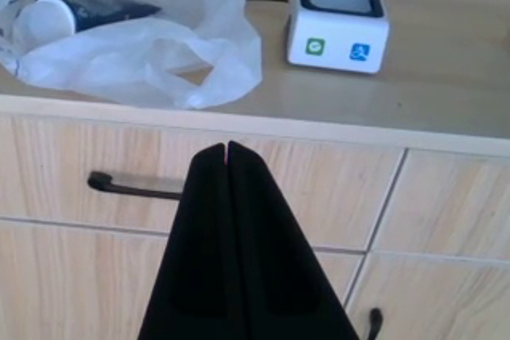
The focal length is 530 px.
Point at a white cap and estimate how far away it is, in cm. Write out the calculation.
Position in the image: (45, 24)
Endpoints: (14, 32), (70, 11)
Apparent size = √((70 − 14)² + (32 − 11)²) = 60 px
True size ≈ 5.6 cm
Depth = focal length × true size / apparent size = 530 × 5.6 / 60 = 49.5 cm
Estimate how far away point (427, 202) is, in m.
0.520
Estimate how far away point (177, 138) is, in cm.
48.6
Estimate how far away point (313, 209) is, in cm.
53.0
